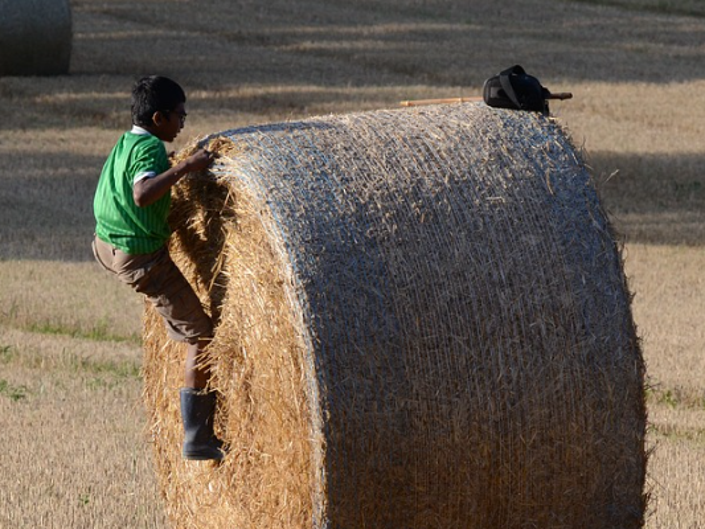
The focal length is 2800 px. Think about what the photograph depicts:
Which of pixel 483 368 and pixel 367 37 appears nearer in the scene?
pixel 483 368

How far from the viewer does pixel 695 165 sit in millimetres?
35934

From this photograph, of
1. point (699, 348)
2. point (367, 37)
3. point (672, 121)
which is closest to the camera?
point (699, 348)

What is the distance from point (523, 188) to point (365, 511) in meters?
1.67

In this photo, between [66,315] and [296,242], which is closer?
[296,242]

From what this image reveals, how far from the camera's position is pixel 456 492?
11.2 metres

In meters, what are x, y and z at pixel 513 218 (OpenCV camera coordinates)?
(0.67, -0.19, 11.59)

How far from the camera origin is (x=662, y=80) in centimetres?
4700

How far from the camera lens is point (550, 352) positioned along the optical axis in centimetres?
1137

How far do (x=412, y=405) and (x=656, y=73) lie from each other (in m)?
37.8

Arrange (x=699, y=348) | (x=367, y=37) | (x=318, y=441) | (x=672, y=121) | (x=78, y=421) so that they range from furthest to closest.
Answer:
1. (x=367, y=37)
2. (x=672, y=121)
3. (x=699, y=348)
4. (x=78, y=421)
5. (x=318, y=441)

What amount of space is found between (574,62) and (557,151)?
38.0 metres

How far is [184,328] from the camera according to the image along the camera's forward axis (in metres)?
12.5

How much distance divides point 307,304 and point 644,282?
15404 millimetres

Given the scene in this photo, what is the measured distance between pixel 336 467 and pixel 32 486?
4.15m

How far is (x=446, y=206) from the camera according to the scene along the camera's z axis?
11.4 metres

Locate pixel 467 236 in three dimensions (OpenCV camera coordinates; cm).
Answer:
(47, -12, 1137)

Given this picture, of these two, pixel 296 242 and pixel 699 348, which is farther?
pixel 699 348

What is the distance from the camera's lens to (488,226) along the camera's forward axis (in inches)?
452

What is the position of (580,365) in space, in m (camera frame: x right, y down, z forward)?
(0.93, 0.41, 11.44)

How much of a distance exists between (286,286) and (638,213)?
21695 millimetres

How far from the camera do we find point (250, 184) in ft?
37.4

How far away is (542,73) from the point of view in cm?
4715
